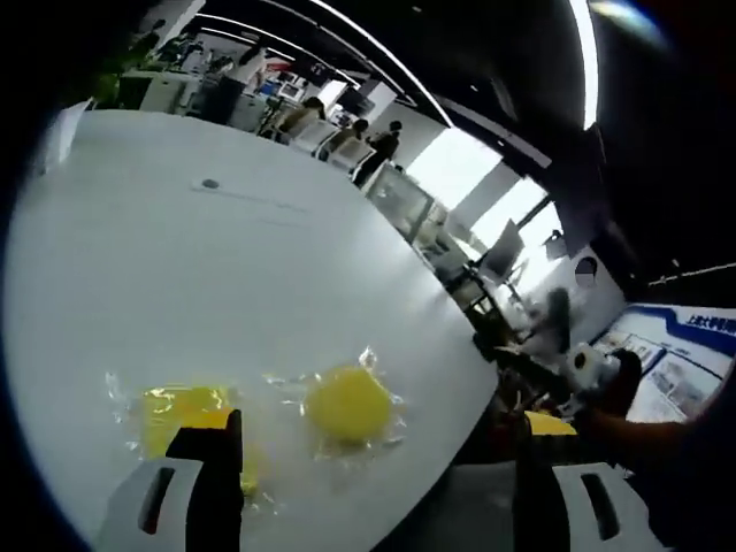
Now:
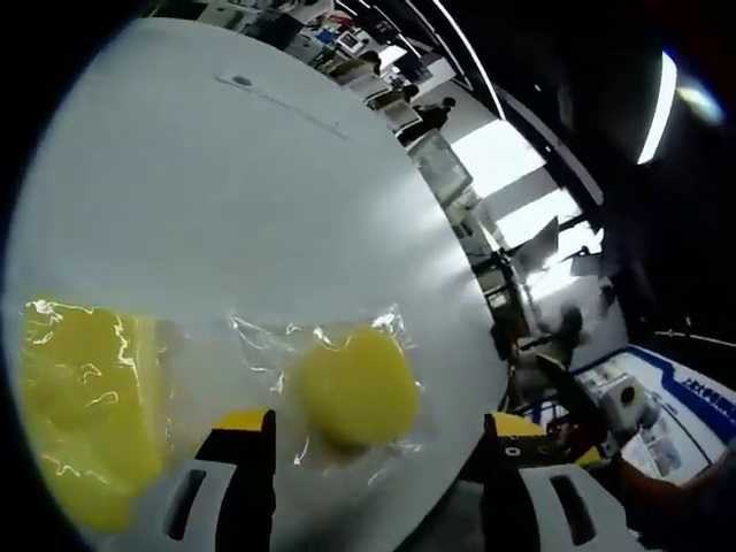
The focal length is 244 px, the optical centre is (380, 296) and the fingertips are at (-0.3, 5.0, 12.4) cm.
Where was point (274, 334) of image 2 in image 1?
[292, 382]
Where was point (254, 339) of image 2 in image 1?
[283, 387]
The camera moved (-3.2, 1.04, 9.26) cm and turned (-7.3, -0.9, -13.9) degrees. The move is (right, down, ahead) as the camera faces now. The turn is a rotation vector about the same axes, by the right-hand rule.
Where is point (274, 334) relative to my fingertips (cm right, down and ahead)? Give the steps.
In image 1: (292, 382)
Lens distortion: too large to triangulate
Estimated depth ≈ 14.5 cm
Right of the camera ≈ -6.8 cm
Down from the camera ≈ 2.4 cm
Offset = (right, down, depth) - fingertips = (-6.8, 2.4, 14.5) - (-0.3, 5.0, 12.4) = (-6.5, -2.6, 2.1) cm
Is that point where the fingertips would close? no
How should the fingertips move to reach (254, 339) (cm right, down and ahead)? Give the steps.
In image 1: (283, 387)
Lens distortion: too large to triangulate
Estimated depth ≈ 13.3 cm
Right of the camera ≈ -7.6 cm
Down from the camera ≈ 2.6 cm
Offset = (right, down, depth) - fingertips = (-7.6, 2.6, 13.3) - (-0.3, 5.0, 12.4) = (-7.3, -2.4, 0.9) cm
Is that point where the fingertips would close? no
